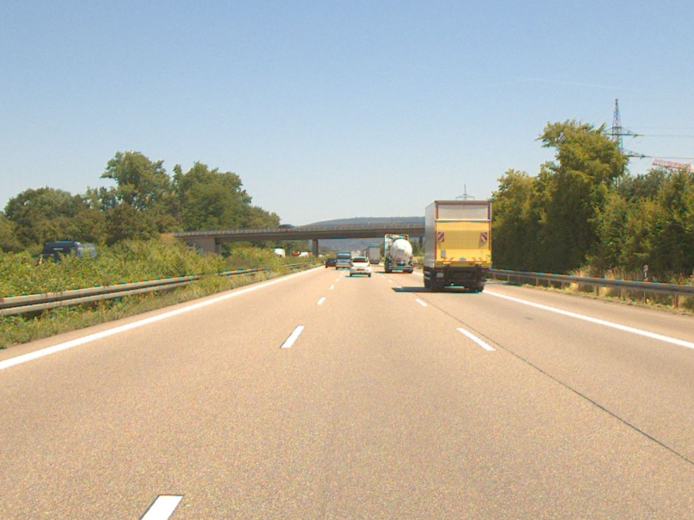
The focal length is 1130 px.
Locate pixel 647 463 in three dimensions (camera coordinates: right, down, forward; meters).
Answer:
(2.26, 1.46, 8.47)

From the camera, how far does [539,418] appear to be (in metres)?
10.9

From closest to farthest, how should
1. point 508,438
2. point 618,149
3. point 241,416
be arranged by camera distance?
1. point 508,438
2. point 241,416
3. point 618,149

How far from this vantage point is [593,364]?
1647 cm

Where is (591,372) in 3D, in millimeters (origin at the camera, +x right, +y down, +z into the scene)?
(3283, 1449, 15175)

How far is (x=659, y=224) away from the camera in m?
48.2

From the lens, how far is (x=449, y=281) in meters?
52.0

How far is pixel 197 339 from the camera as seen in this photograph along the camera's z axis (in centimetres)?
2060

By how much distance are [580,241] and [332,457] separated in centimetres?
5809

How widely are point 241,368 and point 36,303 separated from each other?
27.4 ft

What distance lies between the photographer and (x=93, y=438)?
962 cm

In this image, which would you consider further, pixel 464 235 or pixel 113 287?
pixel 464 235

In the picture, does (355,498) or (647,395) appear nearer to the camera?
(355,498)

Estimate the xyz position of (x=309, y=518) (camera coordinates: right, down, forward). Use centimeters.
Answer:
(-22, 145, 667)

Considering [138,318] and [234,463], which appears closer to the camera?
[234,463]

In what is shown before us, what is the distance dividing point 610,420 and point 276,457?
365 centimetres

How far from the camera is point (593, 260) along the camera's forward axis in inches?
2389

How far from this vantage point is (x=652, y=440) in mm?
9593

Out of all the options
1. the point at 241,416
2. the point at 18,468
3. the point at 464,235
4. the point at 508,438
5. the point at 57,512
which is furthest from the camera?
the point at 464,235

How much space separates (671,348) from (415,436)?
35.6 ft

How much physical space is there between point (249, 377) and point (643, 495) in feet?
25.4

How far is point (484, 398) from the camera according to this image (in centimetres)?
1243

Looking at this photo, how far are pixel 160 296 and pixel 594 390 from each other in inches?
986
